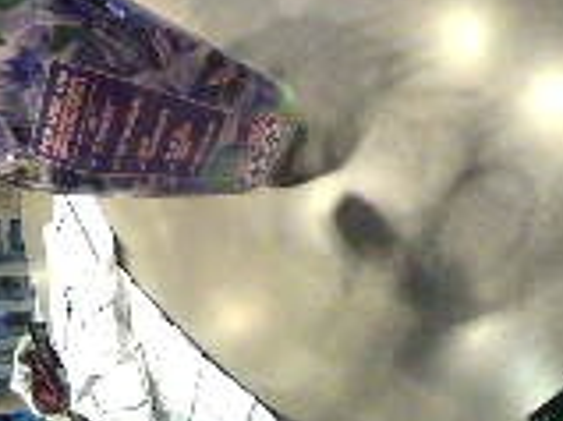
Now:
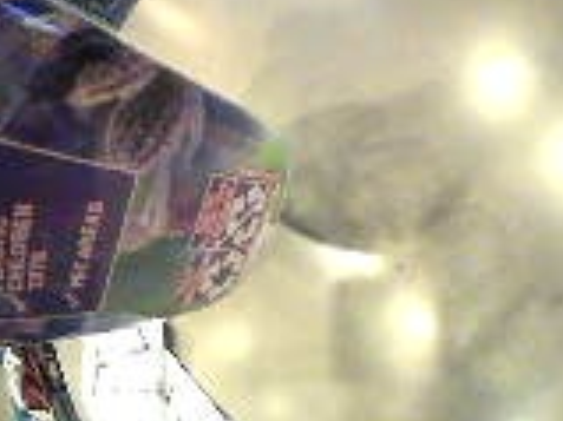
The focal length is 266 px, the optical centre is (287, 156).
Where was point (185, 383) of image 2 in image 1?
[137, 297]
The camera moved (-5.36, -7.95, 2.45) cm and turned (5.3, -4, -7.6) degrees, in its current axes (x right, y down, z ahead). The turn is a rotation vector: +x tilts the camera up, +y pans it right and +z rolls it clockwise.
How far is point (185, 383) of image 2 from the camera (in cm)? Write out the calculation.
In image 1: (137, 297)
Lens distortion: too large to triangulate
Depth by eye ≈ 19.6 cm
